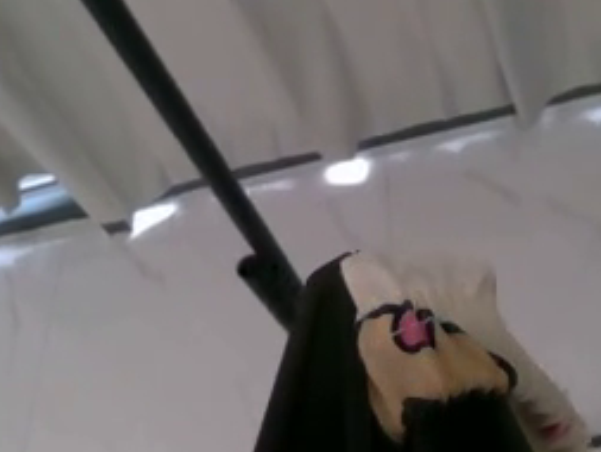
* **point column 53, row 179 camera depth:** 1.8 m
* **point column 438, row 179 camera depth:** 1.6 m
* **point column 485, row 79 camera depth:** 1.5 m
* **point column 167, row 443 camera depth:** 1.4 m
